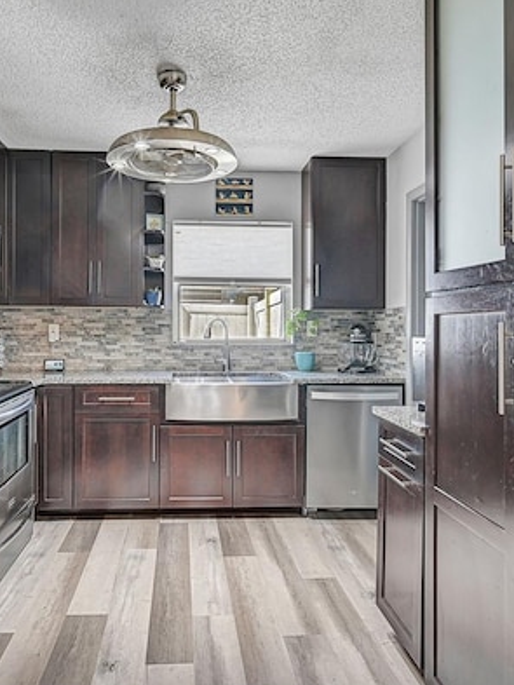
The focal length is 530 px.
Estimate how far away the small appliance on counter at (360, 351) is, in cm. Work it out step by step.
Edge pixels: (358, 322), (358, 373)
Real size ≈ 38.4 cm
Apparent size = 373 - 322 = 51 px
Depth = focal length * real size / apparent size = 530 * 38.4 / 51 = 399.1 cm
